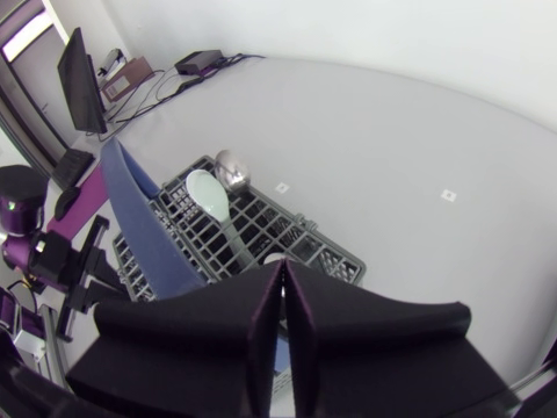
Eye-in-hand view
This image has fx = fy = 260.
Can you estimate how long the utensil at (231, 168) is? 3.5cm
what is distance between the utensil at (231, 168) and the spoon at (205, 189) 2.7cm
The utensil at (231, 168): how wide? 2.4cm
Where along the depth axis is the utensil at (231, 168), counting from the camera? 21.0cm
